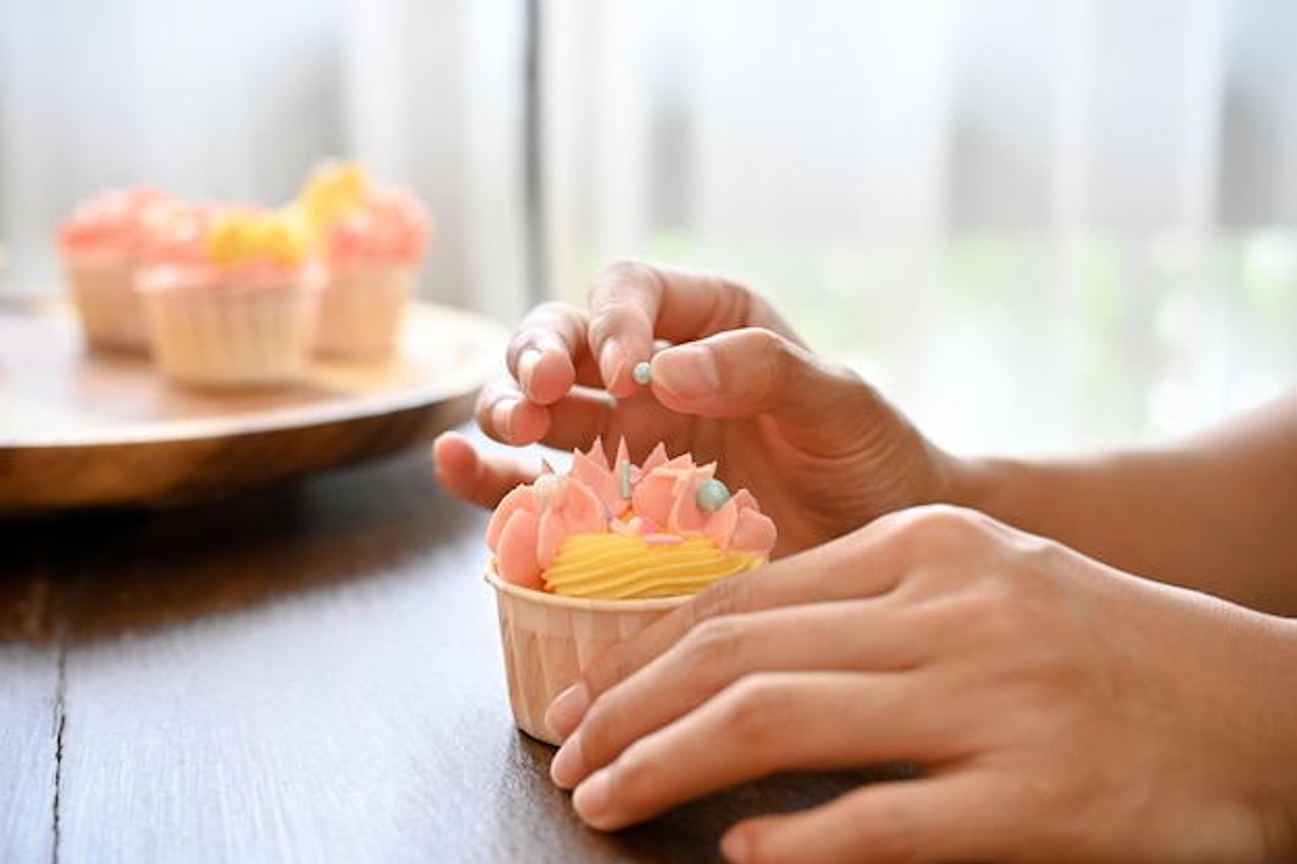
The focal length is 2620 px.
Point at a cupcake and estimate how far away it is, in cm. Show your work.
Location: (608, 562)
Opposite edges: (502, 639), (719, 481)
Span in the image = sqrt((719 - 502)^2 + (639 - 481)^2) = 268 px
Real span ≈ 5.8 cm
Distance = focal length * real span / span in the image = 2620 * 5.8 / 268 = 56.7 cm
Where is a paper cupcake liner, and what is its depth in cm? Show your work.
Location: (558, 643)
Opposite edges: (506, 676), (686, 597)
Span in the image = sqrt((686 - 506)^2 + (676 - 597)^2) = 197 px
Real span ≈ 4.2 cm
Distance = focal length * real span / span in the image = 2620 * 4.2 / 197 = 55.9 cm
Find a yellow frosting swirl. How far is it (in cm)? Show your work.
Location: (641, 566)
Opposite edges: (545, 570), (765, 560)
Span in the image = sqrt((765 - 545)^2 + (570 - 560)^2) = 220 px
Real span ≈ 4.6 cm
Distance = focal length * real span / span in the image = 2620 * 4.6 / 220 = 54.8 cm
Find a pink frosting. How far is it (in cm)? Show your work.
Location: (618, 512)
Opposite edges: (492, 521), (755, 500)
Span in the image = sqrt((755 - 492)^2 + (521 - 500)^2) = 264 px
Real span ≈ 5.7 cm
Distance = focal length * real span / span in the image = 2620 * 5.7 / 264 = 56.6 cm
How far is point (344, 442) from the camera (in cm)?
78.2
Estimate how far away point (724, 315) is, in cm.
69.5
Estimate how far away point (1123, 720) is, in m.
0.50
